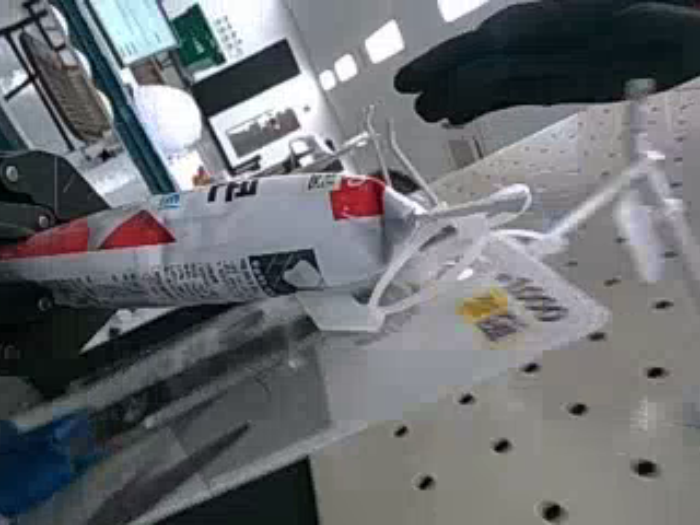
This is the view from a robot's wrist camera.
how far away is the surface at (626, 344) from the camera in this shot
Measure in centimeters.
18.6 cm

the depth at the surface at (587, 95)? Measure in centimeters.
26.7 cm

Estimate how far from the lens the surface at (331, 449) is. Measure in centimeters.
19.9 cm

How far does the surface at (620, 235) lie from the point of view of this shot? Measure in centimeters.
26.3 cm

